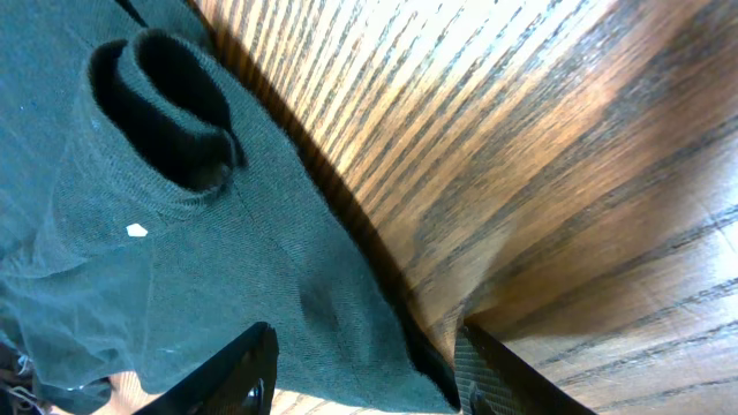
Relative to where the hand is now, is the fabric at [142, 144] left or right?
Left
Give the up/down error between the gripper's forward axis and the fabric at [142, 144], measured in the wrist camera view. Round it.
Up 5 cm
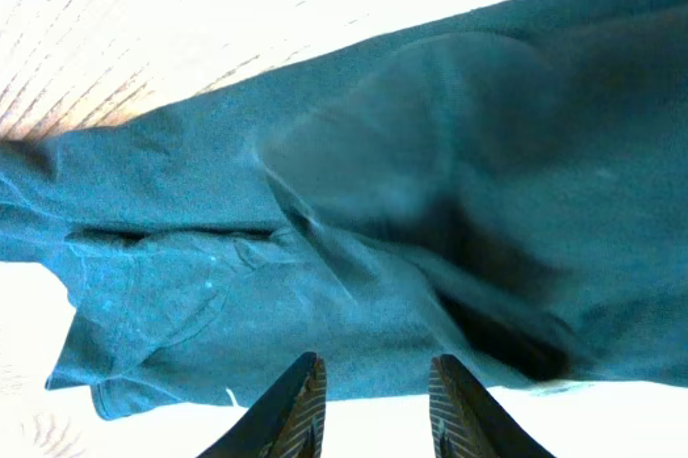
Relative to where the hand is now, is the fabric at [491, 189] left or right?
Right
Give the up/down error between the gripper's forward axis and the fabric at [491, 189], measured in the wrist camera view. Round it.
Up 2 cm
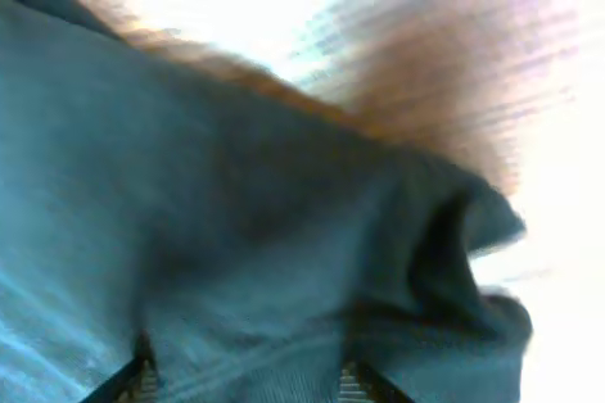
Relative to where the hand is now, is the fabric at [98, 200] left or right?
Left
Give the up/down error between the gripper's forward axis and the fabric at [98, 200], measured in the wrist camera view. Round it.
Up 3 cm
